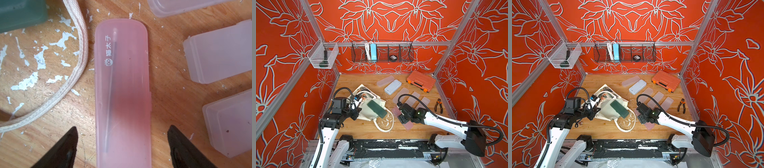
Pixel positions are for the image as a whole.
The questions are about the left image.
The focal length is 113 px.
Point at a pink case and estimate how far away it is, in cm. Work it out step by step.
Location: (123, 74)
Edges: (95, 95), (150, 94)
Span in pixels = √((150 - 95)² + (95 - 94)²) = 55 px
True span ≈ 8.3 cm
Distance = focal length × true span / span in pixels = 113 × 8.3 / 55 = 17.1 cm
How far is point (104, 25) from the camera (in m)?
0.15
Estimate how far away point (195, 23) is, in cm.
18.9
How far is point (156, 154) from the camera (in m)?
0.18
